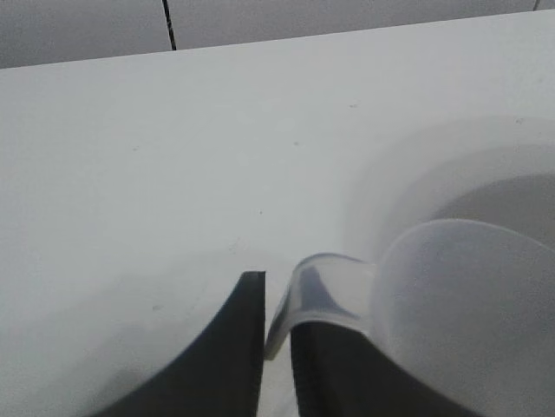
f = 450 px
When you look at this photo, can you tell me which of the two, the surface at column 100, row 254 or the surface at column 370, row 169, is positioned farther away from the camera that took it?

the surface at column 370, row 169

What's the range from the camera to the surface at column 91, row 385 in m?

0.178m

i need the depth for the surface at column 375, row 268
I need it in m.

0.204m

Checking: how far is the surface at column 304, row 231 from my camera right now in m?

0.229m

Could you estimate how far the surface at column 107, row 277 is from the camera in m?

0.213m

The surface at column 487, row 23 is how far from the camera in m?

0.389m

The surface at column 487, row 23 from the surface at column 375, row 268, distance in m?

0.292m

